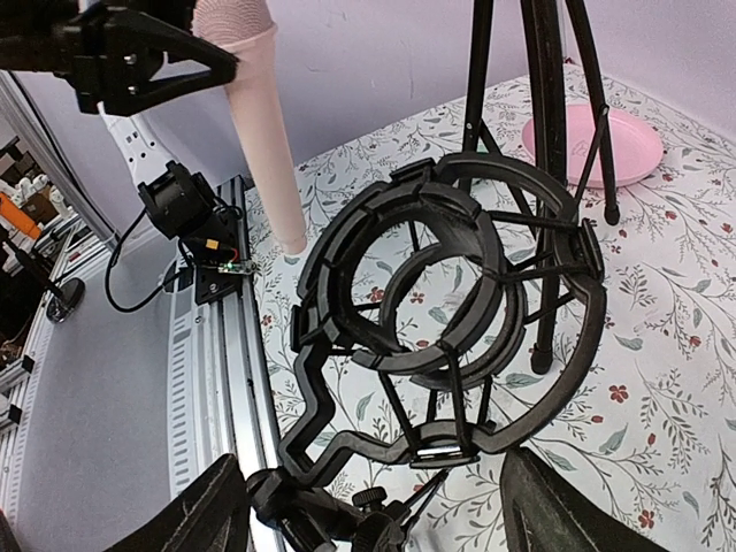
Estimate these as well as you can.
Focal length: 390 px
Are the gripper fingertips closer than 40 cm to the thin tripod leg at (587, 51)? Yes
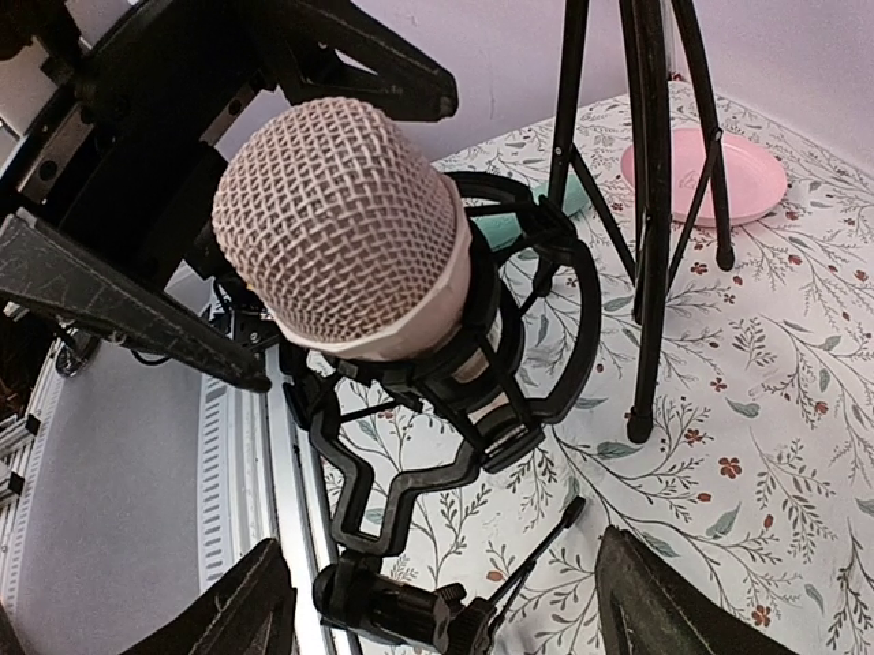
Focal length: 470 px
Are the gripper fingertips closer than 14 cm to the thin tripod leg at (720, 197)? No
